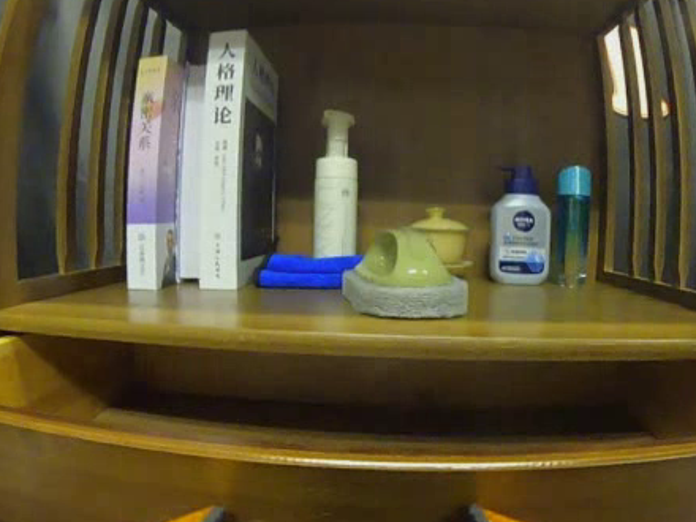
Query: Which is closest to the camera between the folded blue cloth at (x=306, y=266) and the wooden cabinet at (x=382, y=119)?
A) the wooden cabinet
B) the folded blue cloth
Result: B
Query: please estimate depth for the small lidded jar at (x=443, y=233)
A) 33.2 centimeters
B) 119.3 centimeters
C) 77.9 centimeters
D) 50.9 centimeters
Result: D
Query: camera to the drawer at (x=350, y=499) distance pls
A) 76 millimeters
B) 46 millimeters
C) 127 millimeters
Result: C
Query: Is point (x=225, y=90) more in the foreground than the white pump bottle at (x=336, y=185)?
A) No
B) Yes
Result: B
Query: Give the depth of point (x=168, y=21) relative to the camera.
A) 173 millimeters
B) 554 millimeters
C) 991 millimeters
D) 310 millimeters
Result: B
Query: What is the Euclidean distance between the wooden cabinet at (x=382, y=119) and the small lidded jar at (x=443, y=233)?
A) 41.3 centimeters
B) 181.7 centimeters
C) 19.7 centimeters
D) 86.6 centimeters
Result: C
